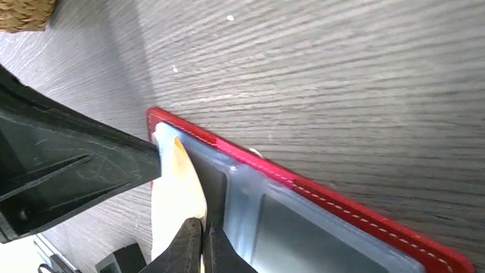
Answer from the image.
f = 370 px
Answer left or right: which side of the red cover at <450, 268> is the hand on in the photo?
left

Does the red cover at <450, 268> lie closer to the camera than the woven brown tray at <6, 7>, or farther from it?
closer

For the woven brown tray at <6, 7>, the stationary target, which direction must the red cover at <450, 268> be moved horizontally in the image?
left

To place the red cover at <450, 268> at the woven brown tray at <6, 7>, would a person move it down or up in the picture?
up

